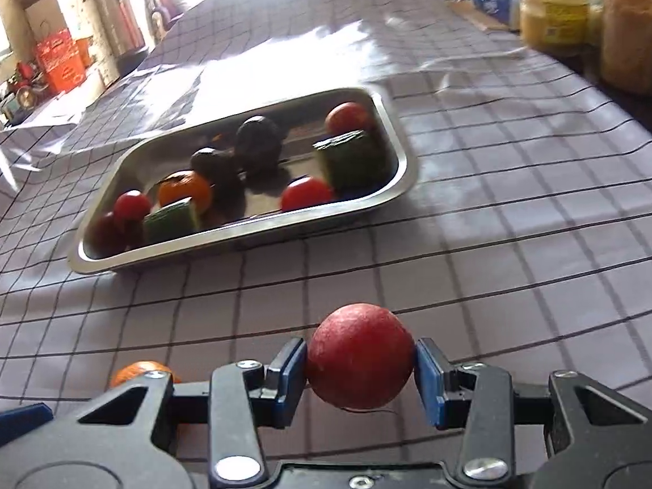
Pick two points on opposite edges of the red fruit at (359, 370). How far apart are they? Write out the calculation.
Real span ≈ 3.3 cm
Edges: (356, 409), (365, 304)
Apparent span = sqrt((365 - 356)^2 + (409 - 304)^2) = 105 px
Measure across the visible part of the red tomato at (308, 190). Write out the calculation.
Real span ≈ 3.1 cm
Edges: (281, 197), (330, 186)
Apparent span = sqrt((330 - 281)^2 + (197 - 186)^2) = 50 px
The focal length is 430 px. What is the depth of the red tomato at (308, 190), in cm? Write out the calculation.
Distance = focal length * real span / apparent span = 430 * 3.1 / 50 = 26.7 cm
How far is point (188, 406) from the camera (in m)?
0.083
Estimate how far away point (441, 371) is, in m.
0.099
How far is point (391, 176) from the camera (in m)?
0.274
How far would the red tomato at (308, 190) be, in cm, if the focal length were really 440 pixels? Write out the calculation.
Distance = focal length * real span / apparent span = 440 * 3.1 / 50 = 27.3 cm
